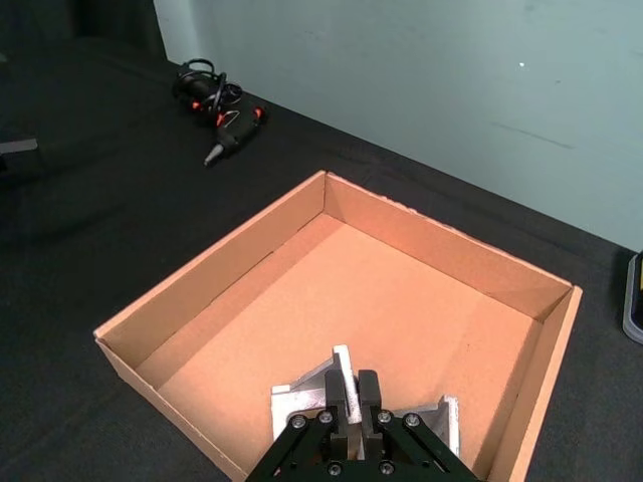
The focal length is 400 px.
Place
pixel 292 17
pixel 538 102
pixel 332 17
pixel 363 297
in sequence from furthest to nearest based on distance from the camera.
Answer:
1. pixel 292 17
2. pixel 332 17
3. pixel 538 102
4. pixel 363 297

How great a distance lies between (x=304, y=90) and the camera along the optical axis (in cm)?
83.4

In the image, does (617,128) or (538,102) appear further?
(538,102)

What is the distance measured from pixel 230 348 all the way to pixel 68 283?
0.13m

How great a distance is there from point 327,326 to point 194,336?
84mm

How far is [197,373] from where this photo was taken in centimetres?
22.8

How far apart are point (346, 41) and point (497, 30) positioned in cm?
26.7

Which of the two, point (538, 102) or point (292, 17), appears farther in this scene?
point (292, 17)

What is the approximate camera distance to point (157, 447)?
199 millimetres

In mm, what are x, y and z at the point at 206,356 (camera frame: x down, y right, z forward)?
(69, -68, 236)

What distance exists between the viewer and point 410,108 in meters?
0.70

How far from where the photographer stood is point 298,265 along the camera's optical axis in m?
0.29

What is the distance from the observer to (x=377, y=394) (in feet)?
0.47

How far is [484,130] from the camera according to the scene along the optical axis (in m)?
0.63

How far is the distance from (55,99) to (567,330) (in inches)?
22.62

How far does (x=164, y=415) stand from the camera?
211mm

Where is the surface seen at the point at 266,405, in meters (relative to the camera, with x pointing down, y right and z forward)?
(0.090, -0.030, 0.217)

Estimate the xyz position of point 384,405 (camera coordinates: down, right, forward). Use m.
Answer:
(0.091, 0.035, 0.220)

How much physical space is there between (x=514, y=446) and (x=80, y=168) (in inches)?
16.03

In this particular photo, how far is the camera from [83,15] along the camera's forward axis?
0.68 meters

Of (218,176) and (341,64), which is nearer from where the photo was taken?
(218,176)

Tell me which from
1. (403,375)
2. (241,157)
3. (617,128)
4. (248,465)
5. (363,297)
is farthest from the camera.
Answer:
(617,128)

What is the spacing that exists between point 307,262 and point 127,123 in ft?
0.97
